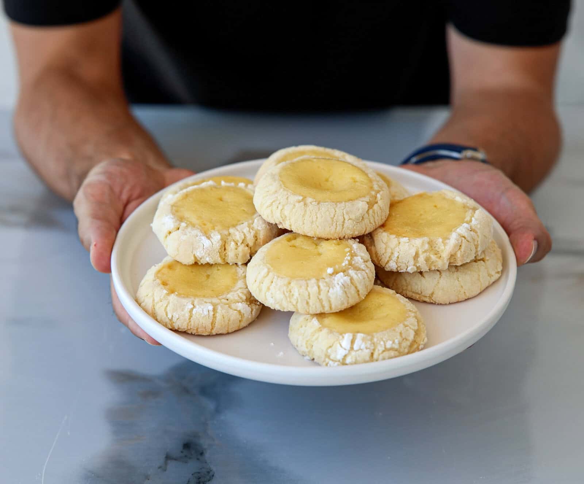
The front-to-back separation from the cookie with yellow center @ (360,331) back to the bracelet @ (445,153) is 0.213 m.
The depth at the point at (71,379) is 0.564 m.
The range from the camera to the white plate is 0.515 m.
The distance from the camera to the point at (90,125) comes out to 0.789 m.
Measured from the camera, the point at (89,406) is 0.546 m away.
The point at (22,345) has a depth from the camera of 0.593 m.
